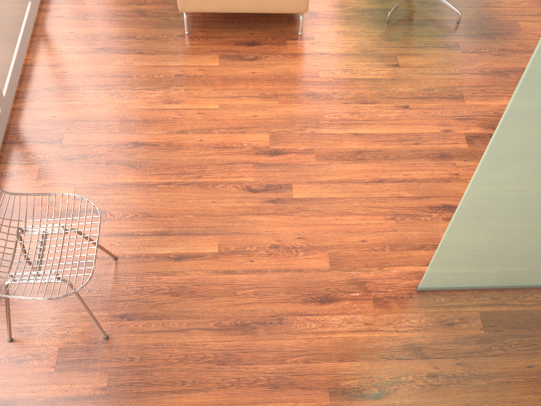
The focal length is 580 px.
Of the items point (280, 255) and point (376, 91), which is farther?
point (376, 91)

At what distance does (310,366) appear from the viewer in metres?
2.66

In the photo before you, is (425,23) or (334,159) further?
(425,23)

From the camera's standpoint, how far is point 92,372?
8.57ft

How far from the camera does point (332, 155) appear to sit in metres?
3.49

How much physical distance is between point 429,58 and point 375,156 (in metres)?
1.02

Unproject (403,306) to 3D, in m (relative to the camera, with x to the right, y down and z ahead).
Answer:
(0.67, 0.52, 2.87)

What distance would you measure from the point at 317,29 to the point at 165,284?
2.26m

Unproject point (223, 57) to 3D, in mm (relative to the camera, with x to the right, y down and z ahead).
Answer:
(-312, -962, 4007)

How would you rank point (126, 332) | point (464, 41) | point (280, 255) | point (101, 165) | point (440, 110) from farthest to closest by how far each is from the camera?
point (464, 41) > point (440, 110) > point (101, 165) > point (280, 255) > point (126, 332)

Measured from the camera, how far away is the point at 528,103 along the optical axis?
195 cm

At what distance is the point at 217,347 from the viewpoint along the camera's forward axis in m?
2.71

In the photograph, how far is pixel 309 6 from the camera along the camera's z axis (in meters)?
4.39

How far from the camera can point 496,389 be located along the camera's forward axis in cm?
261

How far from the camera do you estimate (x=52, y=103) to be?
3683 millimetres

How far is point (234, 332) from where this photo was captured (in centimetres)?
276

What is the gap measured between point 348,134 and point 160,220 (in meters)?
1.27

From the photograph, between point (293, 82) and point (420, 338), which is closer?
point (420, 338)

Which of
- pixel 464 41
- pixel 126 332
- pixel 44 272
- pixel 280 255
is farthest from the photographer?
pixel 464 41

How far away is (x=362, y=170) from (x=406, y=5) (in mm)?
1676

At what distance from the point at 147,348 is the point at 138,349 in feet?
0.13

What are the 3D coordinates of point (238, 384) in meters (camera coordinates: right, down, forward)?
(-0.15, 0.83, 2.60)

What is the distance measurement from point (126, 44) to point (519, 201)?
9.21 feet
